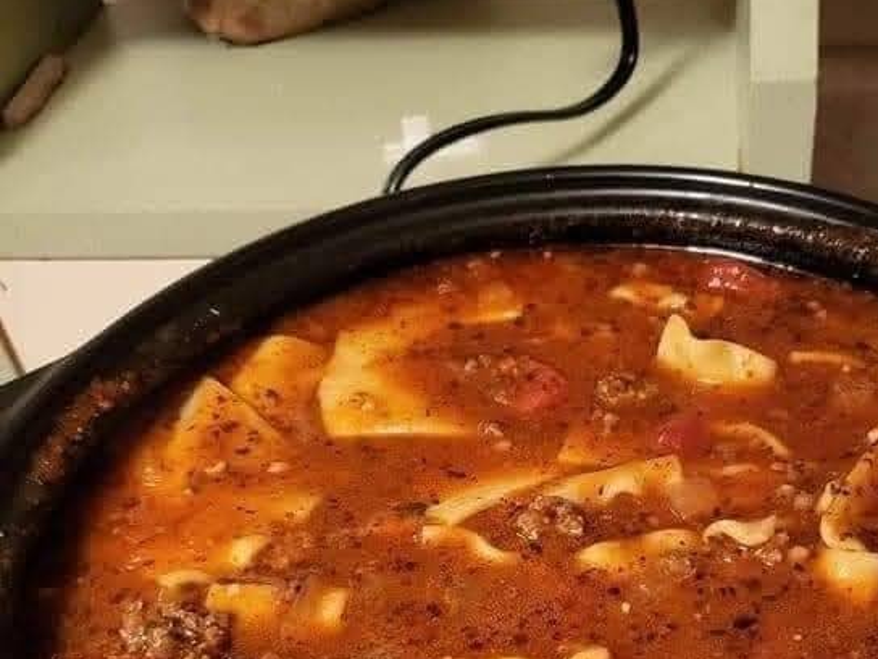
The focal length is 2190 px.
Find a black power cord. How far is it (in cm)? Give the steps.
Location: (559, 113)
Endpoints: (384, 194), (636, 16)
Size in the image = √((636 − 384)² + (194 − 16)²) = 309 px
Physical size ≈ 9.5 cm
Depth = focal length × physical size / size in the image = 2190 × 9.5 / 309 = 67.3 cm
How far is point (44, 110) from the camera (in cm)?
71.1
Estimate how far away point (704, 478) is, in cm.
49.9
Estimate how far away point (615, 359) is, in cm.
53.7
